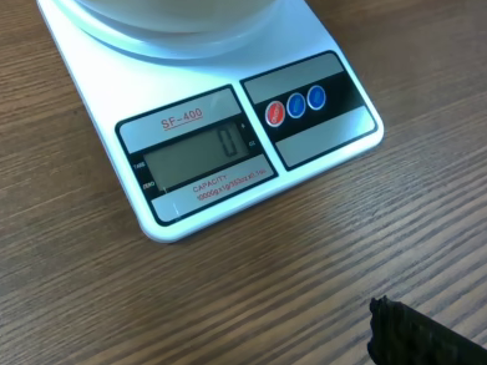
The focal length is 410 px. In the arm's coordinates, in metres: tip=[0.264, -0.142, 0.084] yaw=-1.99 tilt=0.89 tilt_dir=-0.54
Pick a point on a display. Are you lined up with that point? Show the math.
Display: pixel (194, 156)
Spot straight below the gripper: (156, 338)
Gap right in the picture ≈ 0.014 m
Gap up in the picture ≈ 0.084 m
Picture right, in the arm's axes = (cos(yaw), sin(yaw)) = (cos(-1.99), sin(-1.99)) = (-0.407, -0.913)
Picture up, in the arm's axes = (-sin(yaw), cos(yaw)) = (0.913, -0.407)
Move = gap right * picture right + gap up * picture up = 0.014 * (-0.407, -0.913) + 0.084 * (0.913, -0.407) = (0.071, -0.047) m
New position = tip + move = (0.264, -0.142) + (0.071, -0.047) = (0.335, -0.189) m
Distance to move = sqrt(0.071^2 + (-0.047)^2) = 0.085 m
Lined up (within 0.02 m)? 0.085 >= 0.02, so no
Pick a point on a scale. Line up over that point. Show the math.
Scale: pixel (231, 111)
Spot straight below the gripper: (156, 338)
Gap right in the picture ≈ 0.033 m
Gap up in the picture ≈ 0.111 m
Picture right, in the arm's axes = (cos(yaw), sin(yaw)) = (cos(-1.99), sin(-1.99)) = (-0.407, -0.913)
Picture up, in the arm's axes = (-sin(yaw), cos(yaw)) = (0.913, -0.407)
Move = gap right * picture right + gap up * picture up = 0.033 * (-0.407, -0.913) + 0.111 * (0.913, -0.407) = (0.088, -0.075) m
New position = tip + move = (0.264, -0.142) + (0.088, -0.075) = (0.352, -0.217) m
Distance to move = sqrt(0.088^2 + (-0.075)^2) = 0.116 m
Already lined up (within 0.02 m)? 0.116 >= 0.02, so no
